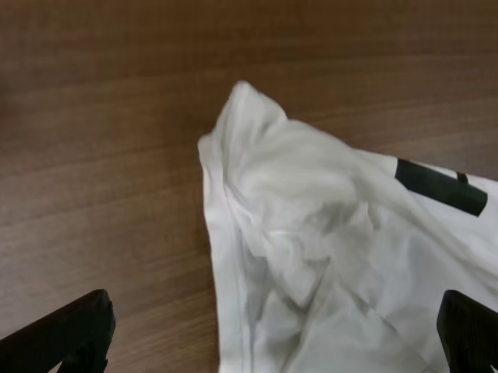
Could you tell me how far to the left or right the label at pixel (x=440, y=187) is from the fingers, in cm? 12.5 centimetres to the right, approximately.
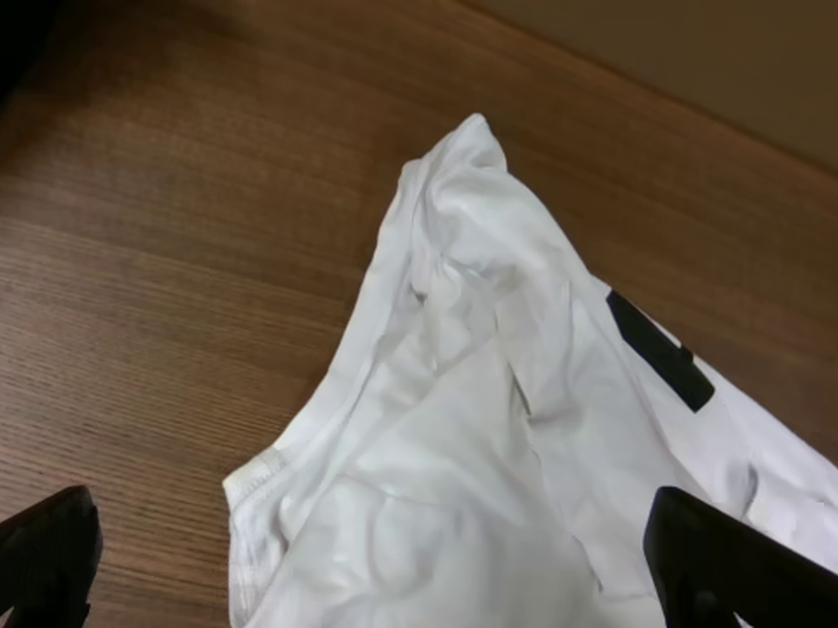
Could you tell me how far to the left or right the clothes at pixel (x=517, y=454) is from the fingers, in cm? 7.0 centimetres to the right, approximately.
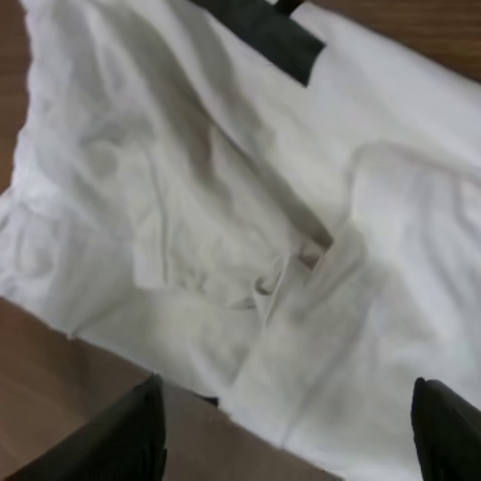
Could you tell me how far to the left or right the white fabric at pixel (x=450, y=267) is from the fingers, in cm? 6.1 centimetres to the right, approximately.
